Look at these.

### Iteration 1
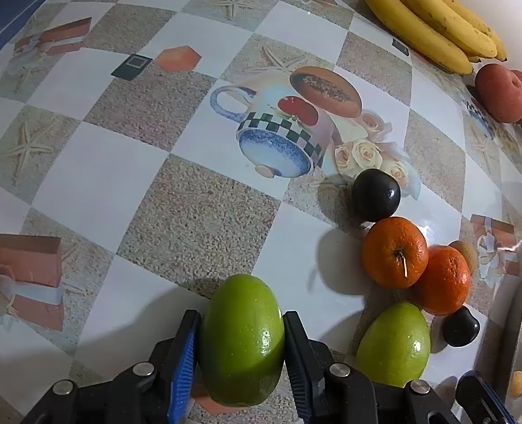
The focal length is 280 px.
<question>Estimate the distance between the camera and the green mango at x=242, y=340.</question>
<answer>About 0.089 m.</answer>
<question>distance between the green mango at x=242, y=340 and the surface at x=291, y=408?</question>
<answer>About 0.066 m.</answer>

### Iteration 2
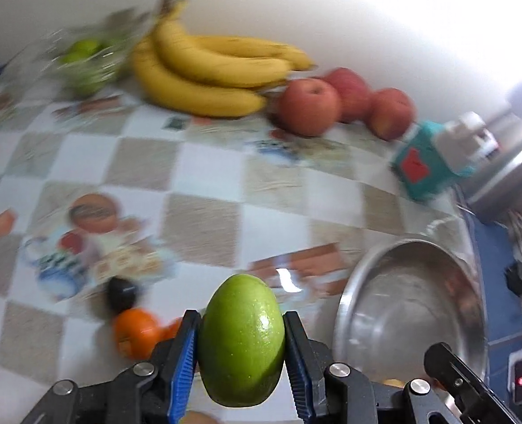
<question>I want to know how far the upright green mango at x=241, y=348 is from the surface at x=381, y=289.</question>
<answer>About 0.208 m.</answer>
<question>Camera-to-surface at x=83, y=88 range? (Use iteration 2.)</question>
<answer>About 0.259 m.</answer>
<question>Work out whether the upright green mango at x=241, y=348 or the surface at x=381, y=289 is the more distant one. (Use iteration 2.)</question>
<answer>The surface at x=381, y=289.</answer>
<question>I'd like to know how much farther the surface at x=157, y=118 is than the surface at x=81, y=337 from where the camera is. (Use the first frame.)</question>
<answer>About 0.041 m.</answer>
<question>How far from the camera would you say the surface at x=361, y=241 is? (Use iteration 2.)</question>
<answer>About 0.270 m.</answer>
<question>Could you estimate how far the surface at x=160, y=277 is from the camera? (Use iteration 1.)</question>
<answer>About 0.124 m.</answer>
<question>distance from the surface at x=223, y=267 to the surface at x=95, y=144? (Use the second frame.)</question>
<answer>About 0.186 m.</answer>
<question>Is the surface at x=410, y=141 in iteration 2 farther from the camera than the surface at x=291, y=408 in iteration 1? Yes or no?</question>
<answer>Yes.</answer>
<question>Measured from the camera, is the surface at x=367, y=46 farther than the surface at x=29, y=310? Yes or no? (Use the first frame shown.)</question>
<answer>Yes.</answer>
